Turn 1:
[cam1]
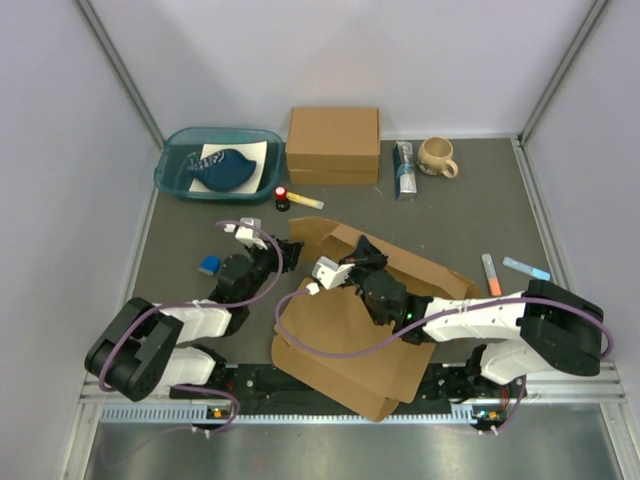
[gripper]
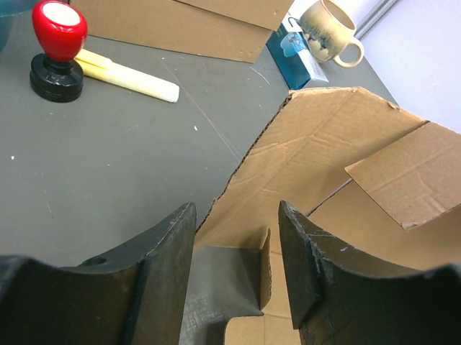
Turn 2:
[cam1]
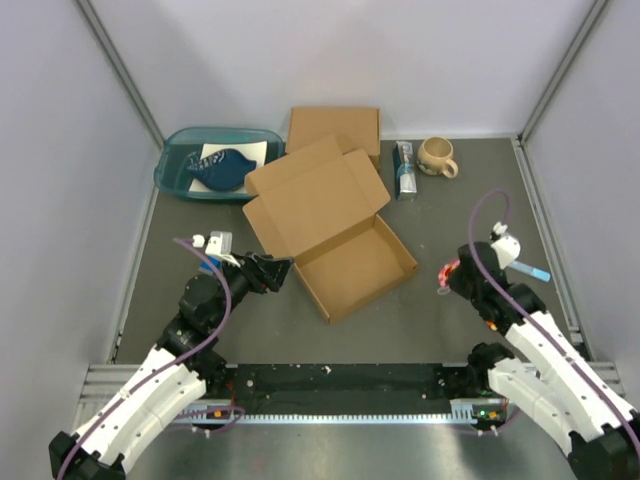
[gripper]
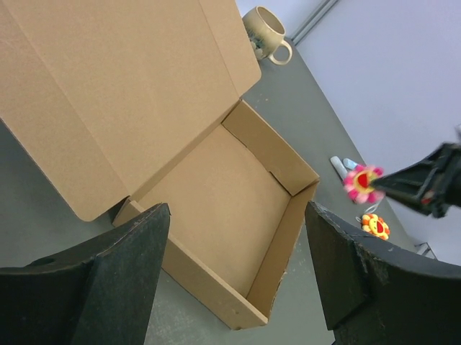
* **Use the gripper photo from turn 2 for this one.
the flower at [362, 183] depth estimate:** 18.6 inches.
